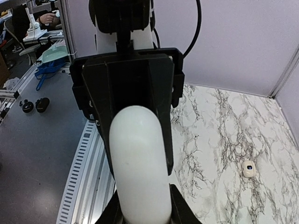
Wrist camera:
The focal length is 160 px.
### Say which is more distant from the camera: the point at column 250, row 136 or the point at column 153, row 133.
It would be the point at column 250, row 136.

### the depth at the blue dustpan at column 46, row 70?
It's 624mm away.

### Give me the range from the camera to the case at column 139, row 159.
Roughly 61mm from the viewpoint.

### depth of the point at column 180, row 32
About 547mm from the camera.

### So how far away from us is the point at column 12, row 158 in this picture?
374mm.

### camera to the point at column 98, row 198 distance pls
Approximately 341mm.

